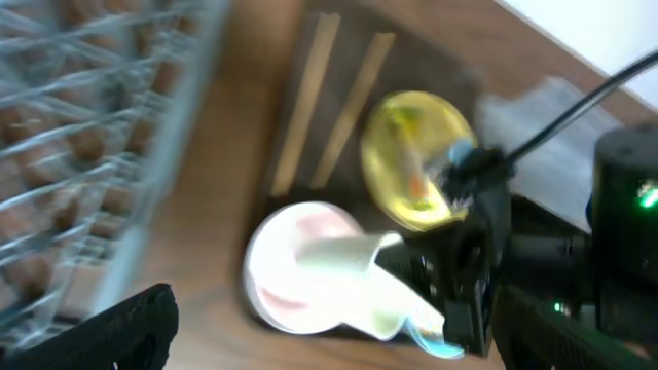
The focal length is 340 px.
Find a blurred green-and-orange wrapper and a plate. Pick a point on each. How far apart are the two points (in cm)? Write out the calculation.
Blurred green-and-orange wrapper: at (413, 180), depth ≈ 43.2 cm
Plate: at (396, 134), depth ≈ 42.8 cm
Offset in the image plane ≈ 6.3 cm
Depth offset = 43.2 - 42.8 = 0.4 cm
Distance = sqrt(offset in the image plane^2 + depth offset^2) = sqrt(6.3^2 + 0.4^2) = 6.3 cm
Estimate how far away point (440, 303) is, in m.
0.229
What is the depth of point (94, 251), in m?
0.273
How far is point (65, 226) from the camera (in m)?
0.268
